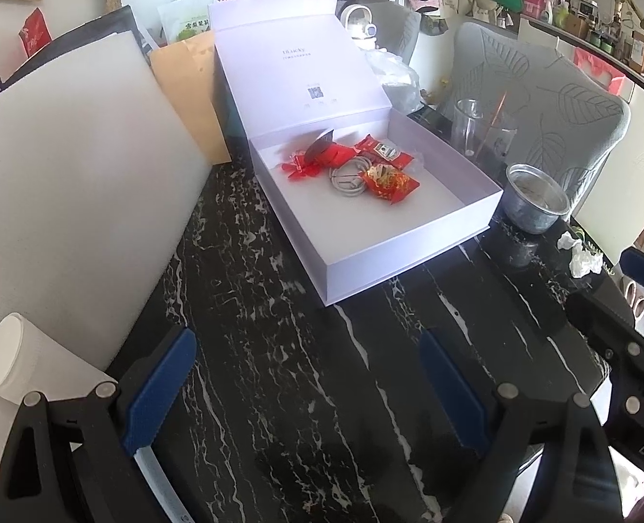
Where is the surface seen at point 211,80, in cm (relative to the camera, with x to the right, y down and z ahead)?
(-16.3, -26.8, 36.0)

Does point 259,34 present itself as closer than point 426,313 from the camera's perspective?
No

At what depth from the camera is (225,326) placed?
0.256 meters

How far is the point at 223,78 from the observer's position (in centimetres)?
37.9

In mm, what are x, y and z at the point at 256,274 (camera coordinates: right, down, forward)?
(-66, 14, 291)

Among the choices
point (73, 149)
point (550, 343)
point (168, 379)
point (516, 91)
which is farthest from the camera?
point (516, 91)

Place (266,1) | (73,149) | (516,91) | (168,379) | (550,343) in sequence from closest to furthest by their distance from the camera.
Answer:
(168,379) < (73,149) < (550,343) < (266,1) < (516,91)

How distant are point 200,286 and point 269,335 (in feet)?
0.302

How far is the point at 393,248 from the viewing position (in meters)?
0.248

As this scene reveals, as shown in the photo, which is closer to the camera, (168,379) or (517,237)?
(168,379)

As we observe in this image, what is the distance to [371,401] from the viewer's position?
0.705ft

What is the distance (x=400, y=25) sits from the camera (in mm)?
544

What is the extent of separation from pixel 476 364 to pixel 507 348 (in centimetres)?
19.9

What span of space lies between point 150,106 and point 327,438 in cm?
38.9

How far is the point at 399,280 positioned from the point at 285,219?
132 millimetres

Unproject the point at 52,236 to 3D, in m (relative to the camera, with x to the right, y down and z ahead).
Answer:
(-0.203, -0.015, 0.155)

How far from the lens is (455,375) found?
0.269 ft

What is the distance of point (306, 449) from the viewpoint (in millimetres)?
192

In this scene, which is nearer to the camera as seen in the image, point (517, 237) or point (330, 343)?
point (330, 343)

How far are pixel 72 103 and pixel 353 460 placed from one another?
366 mm

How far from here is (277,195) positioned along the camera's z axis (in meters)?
0.299

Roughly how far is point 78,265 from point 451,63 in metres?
2.689

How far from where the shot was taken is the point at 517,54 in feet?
1.372
